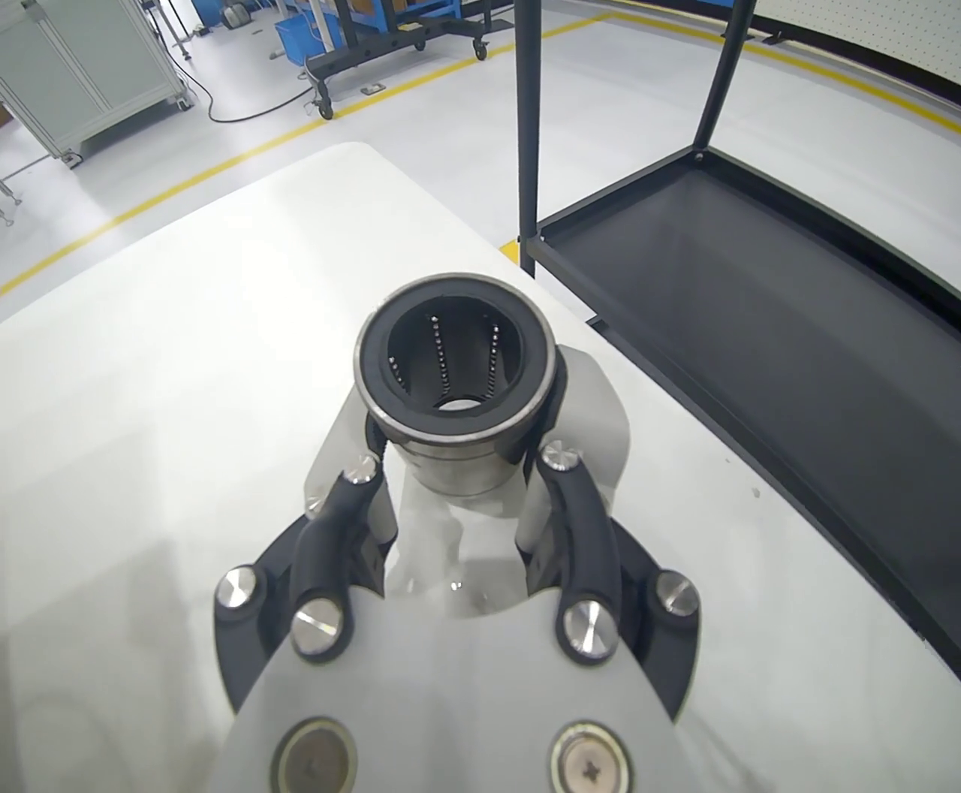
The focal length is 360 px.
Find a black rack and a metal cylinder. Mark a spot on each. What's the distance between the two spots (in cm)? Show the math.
Black rack: pixel (802, 337), depth ≈ 38.2 cm
Metal cylinder: pixel (455, 359), depth ≈ 12.1 cm
Difference across the image ≈ 39.3 cm
Depth difference = 38.2 − 12.1 = 26.1 cm
Straight-line distance = √(difference across the image² + depth difference²) = √(39.3² + 26.1²) = 47.2 cm
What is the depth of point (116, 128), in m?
2.376
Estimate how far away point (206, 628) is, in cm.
13.3
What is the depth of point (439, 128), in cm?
152.3
